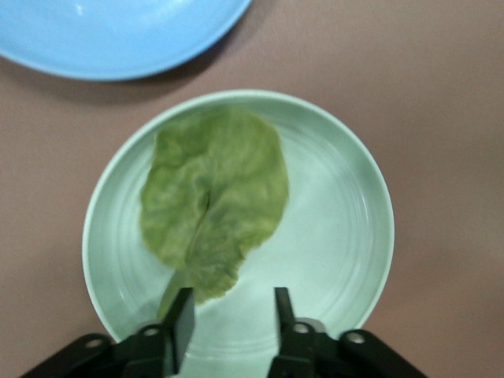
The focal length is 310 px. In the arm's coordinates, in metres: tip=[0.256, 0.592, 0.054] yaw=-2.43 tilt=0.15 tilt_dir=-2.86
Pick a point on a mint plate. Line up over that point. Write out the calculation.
Mint plate: at (347, 237)
Where the gripper would land: (229, 272)
Error right in the picture: about 0.087 m
Error up in the picture: about 0.015 m
Picture right, in the arm's axes = (cos(yaw), sin(yaw)) = (cos(-2.43), sin(-2.43)) = (-0.757, -0.653)
Picture up, in the arm's axes = (-sin(yaw), cos(yaw)) = (0.653, -0.757)
Move = error right * picture right + error up * picture up = 0.087 * (-0.757, -0.653) + 0.015 * (0.653, -0.757) = (-0.056, -0.068) m
Target = tip + move = (0.256, 0.592) + (-0.056, -0.068) = (0.200, 0.524) m
Distance to move = sqrt((-0.056)^2 + (-0.068)^2) = 0.088 m
Lined up already (within 0.02 m)? 0.088 >= 0.02, so no
